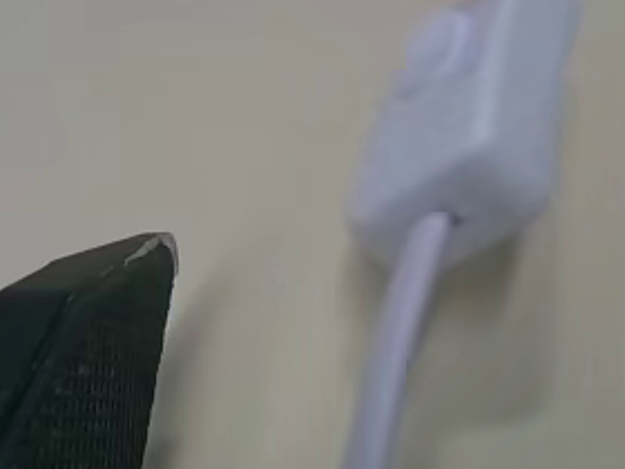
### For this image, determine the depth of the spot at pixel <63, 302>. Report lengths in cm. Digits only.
7.8

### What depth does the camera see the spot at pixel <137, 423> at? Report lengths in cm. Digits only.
9.2

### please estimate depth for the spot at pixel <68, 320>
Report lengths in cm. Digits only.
7.6

